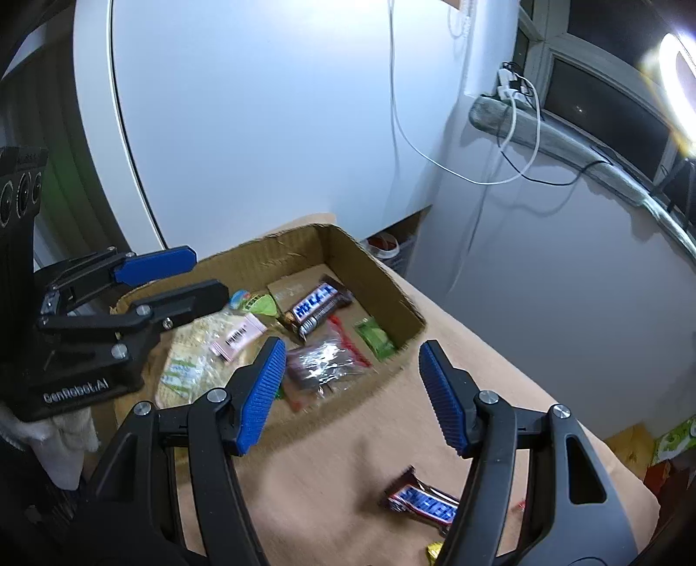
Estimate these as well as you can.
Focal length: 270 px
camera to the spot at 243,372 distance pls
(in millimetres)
85 millimeters
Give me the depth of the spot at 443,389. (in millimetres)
79 millimeters
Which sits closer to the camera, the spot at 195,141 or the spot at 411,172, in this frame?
the spot at 195,141
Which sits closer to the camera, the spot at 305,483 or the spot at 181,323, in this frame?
the spot at 181,323
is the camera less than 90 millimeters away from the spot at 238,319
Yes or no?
no
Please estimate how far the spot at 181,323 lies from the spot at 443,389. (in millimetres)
108 millimeters
